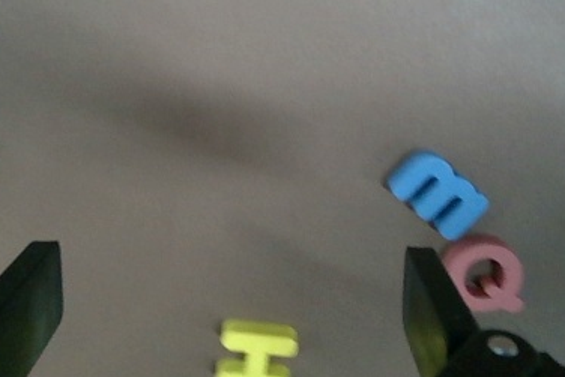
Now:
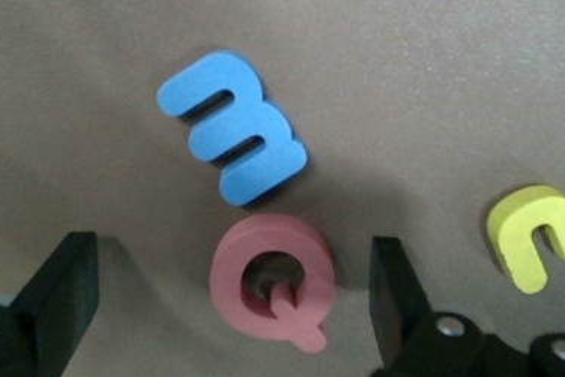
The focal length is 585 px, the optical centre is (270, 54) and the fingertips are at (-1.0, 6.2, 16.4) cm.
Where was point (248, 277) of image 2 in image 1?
[464, 277]
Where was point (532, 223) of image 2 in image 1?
out of view
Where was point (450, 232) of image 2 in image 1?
out of view
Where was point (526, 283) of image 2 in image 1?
out of view
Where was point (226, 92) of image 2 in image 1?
[432, 178]
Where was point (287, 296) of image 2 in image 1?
[493, 283]
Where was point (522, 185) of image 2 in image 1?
out of view
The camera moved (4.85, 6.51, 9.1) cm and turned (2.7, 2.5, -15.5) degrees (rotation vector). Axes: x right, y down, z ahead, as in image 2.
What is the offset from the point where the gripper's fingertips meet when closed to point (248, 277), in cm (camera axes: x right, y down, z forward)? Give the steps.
Match in image 1: (464, 277)
Lens distortion: small
Corrected for the turn = (464, 277) rotated by (-2.7, -2.5, 15.5) degrees = (370, 347)
Shift in x = 370 - 248 = 122 px
Pixels from centre = 370 - 270 = 100 px
Depth = (focal length * move right - pixels from centre * move ahead) / shift = (585 * 4.85 - 100 * 9.1) / 122 = (2837.25 - 910) / 122 = 1927.25 / 122 = 15.8 cm
Right of the camera = (x - centre x) * depth / focal length = (248 - 270) * 15.8 / 585 = -0.6 cm
Down from the camera = (y - centre y) * depth / focal length = (277 - 54) * 15.8 / 585 = 6.0 cm
Offset = (right, down, depth) - fingertips = (-0.6, 6.0, 15.8) - (-1.0, 6.2, 16.4) = (0.4, -0.2, -0.6) cm
Would the fingertips close on that exact spot? yes
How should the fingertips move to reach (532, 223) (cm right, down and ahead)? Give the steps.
Match in image 1: out of view, so can't triangulate
Depth: about 14.7 cm
Right of the camera = (x - centre x) * depth / focal length = (532 - 270) * 14.7 / 585 = 6.6 cm
Down from the camera = (y - centre y) * depth / focal length = (223 - 54) * 14.7 / 585 = 4.2 cm
Offset = (right, down, depth) - fingertips = (6.6, 4.2, 14.7) - (-1.0, 6.2, 16.4) = (7.6, -2.0, -1.7) cm
Would the fingertips close on that exact spot? no
